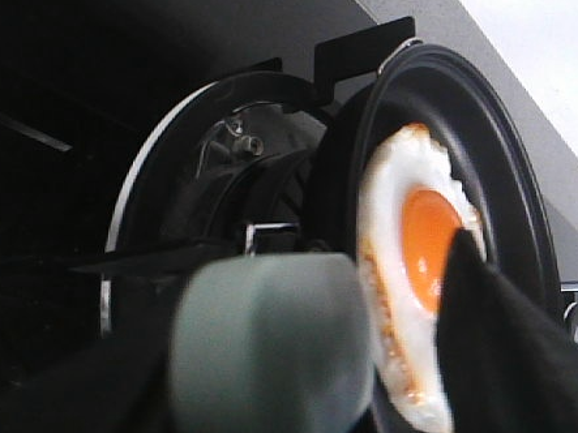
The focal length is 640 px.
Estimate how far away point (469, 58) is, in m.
0.512
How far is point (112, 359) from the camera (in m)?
0.080
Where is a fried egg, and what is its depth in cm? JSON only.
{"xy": [412, 202], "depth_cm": 22.6}
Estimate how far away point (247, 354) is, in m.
0.090
